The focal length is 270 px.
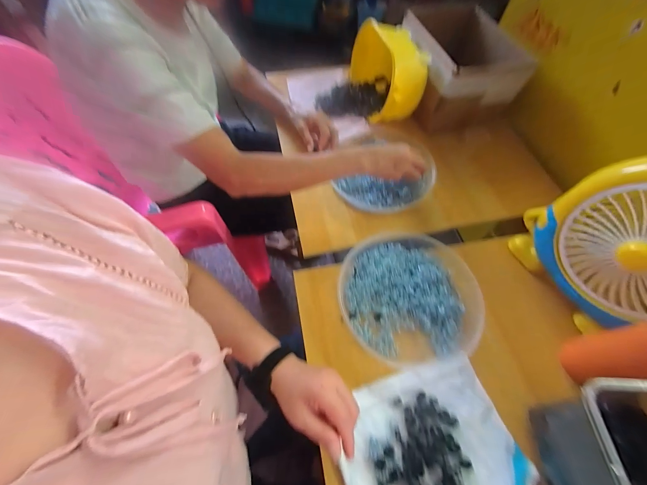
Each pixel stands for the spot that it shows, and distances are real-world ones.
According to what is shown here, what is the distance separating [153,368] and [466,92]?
0.723 metres

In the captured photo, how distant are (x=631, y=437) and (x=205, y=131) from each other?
2.393 ft

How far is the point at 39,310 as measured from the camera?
0.576 ft

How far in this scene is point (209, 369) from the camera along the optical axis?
282 mm

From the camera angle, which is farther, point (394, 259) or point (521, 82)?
point (521, 82)

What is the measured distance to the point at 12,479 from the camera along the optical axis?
0.481ft

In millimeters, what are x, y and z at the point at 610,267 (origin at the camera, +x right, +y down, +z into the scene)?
(407, 35, 386)

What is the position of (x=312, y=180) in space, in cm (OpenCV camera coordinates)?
(-1.9, -10.9, 47.5)

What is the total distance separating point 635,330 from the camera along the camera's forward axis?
344 millimetres

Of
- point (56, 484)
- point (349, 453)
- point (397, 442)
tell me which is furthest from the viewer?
point (397, 442)

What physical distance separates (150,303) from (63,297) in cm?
6.7

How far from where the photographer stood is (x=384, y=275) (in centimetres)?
46.9

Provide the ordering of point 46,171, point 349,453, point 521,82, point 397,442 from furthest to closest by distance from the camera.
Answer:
point 521,82 > point 397,442 > point 349,453 > point 46,171

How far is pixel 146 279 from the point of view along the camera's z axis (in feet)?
0.870

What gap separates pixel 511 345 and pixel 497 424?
6.54 inches

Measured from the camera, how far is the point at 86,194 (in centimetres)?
24.9

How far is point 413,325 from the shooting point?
44.7 cm

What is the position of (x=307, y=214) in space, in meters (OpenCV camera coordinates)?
(-0.030, -0.053, 0.520)

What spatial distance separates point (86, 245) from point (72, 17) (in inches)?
13.67

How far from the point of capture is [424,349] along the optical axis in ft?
1.429

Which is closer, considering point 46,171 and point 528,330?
point 46,171

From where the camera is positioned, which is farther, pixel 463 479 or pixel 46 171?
pixel 463 479

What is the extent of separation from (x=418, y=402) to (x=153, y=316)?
1.185ft
